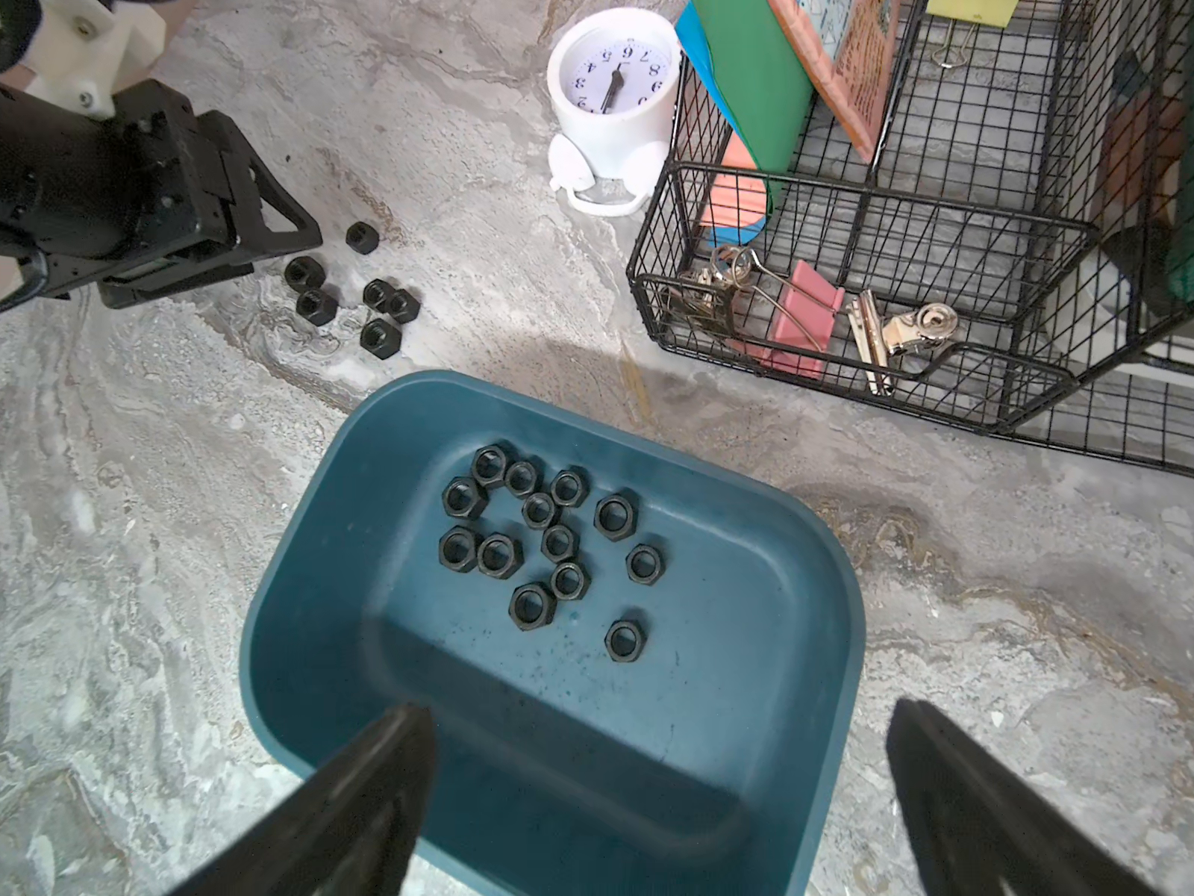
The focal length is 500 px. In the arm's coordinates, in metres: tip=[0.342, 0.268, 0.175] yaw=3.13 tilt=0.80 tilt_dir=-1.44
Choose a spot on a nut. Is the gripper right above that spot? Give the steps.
Nut: pixel (532, 602)
Spot straight below the gripper: (719, 664)
Error right in the picture ≈ -0.095 m
Error up in the picture ≈ 0.027 m
Picture right, in the arm's axes = (cos(yaw), sin(yaw)) = (cos(3.13), sin(3.13)) = (-1.000, 0.012)
Picture up, in the arm's axes = (-sin(yaw), cos(yaw)) = (-0.012, -1.000)
Move = error right * picture right + error up * picture up = -0.095 * (-1.000, 0.012) + 0.027 * (-0.012, -1.000) = (0.095, -0.028) m
Target = tip + move = (0.342, 0.268) + (0.095, -0.028) = (0.437, 0.240) m
Length of the move = sqrt(0.095^2 + (-0.028)^2) = 0.099 m
Lined up (within 0.02 m)? 0.099 >= 0.02, so no
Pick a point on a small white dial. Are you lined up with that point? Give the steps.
Small white dial: pixel (616, 76)
Spot straight below the gripper: (719, 664)
Error right in the picture ≈ -0.053 m
Error up in the picture ≈ 0.323 m
Picture right, in the arm's axes = (cos(yaw), sin(yaw)) = (cos(3.13), sin(3.13)) = (-1.000, 0.012)
Picture up, in the arm's axes = (-sin(yaw), cos(yaw)) = (-0.012, -1.000)
Move = error right * picture right + error up * picture up = -0.053 * (-1.000, 0.012) + 0.323 * (-0.012, -1.000) = (0.049, -0.324) m
Target = tip + move = (0.342, 0.268) + (0.049, -0.324) = (0.391, -0.056) m
Length of the move = sqrt(0.049^2 + (-0.324)^2) = 0.328 m
Lined up (within 0.02 m)? 0.328 >= 0.02, so no
